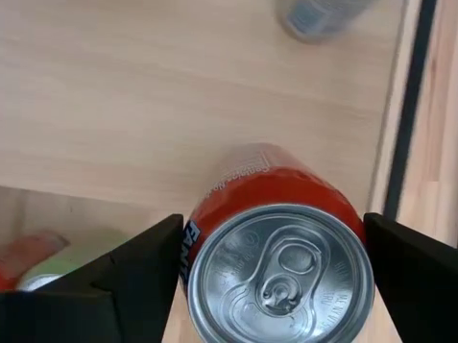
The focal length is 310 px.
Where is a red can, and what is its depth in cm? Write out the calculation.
Position in the image: (274, 257)
Edges: (183, 243), (362, 243)
Span in the image = 362 - 183 = 179 px
Physical span: about 5.5 cm
Depth = focal length * physical span / span in the image = 310 * 5.5 / 179 = 9.5 cm
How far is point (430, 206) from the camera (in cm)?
38.6
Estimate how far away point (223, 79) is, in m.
0.21
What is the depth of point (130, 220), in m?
0.35
